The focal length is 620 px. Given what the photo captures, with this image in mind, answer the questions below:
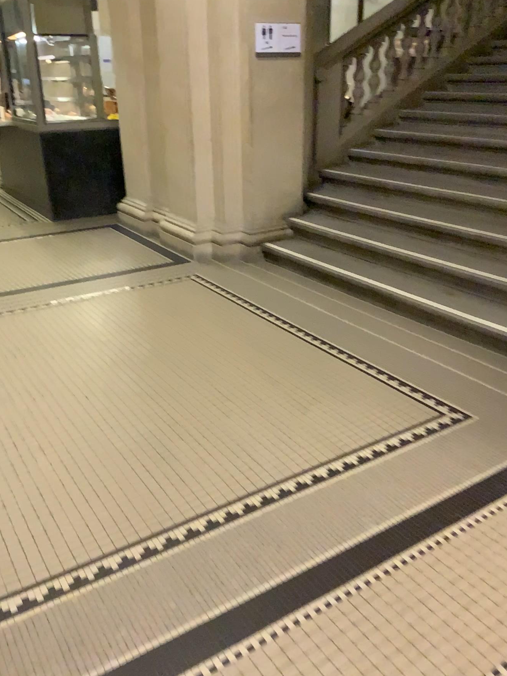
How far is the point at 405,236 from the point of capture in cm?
468

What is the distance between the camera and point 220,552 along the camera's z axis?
2.05 meters

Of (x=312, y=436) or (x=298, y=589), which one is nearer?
(x=298, y=589)

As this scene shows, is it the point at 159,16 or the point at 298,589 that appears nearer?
the point at 298,589

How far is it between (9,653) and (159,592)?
17.4 inches

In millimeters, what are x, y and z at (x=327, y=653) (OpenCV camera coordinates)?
(201, 862, 1692)

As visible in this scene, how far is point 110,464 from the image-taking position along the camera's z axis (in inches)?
99.3

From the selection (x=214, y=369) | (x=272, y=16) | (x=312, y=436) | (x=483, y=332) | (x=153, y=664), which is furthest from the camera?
(x=272, y=16)

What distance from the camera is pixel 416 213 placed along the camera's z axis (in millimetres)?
4631

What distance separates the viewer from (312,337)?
3.73m

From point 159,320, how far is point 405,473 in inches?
82.4

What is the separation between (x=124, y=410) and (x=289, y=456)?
2.85 feet

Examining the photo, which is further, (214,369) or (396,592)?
(214,369)

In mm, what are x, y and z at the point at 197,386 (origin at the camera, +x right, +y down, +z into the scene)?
(-291, 253, 3173)

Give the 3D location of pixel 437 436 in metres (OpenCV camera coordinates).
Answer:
(0.80, 0.43, 2.70)

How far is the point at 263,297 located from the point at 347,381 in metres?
1.37

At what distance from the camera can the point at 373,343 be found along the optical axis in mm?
3627

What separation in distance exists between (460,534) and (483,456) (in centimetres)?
52

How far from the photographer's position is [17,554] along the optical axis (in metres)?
2.05

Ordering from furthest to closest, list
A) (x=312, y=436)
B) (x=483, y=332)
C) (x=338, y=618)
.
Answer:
(x=483, y=332) > (x=312, y=436) > (x=338, y=618)

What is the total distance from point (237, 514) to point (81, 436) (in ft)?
2.92

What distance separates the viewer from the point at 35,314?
13.6 feet

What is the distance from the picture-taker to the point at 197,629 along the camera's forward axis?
177 centimetres
